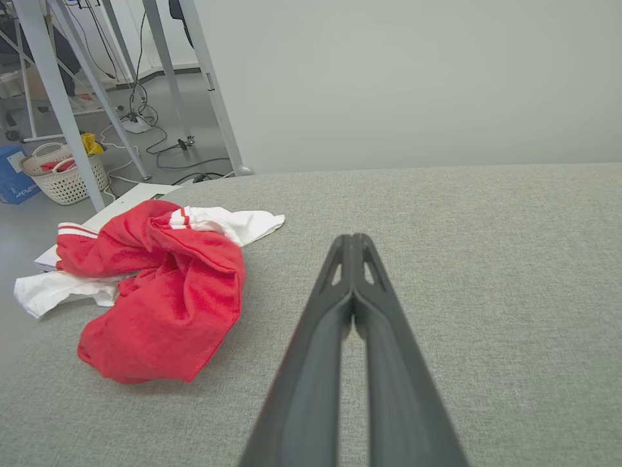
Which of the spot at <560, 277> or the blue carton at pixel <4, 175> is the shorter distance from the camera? The spot at <560, 277>.
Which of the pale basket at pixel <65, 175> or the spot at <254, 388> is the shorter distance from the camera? The spot at <254, 388>.
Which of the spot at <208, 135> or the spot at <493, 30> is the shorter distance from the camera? The spot at <493, 30>.
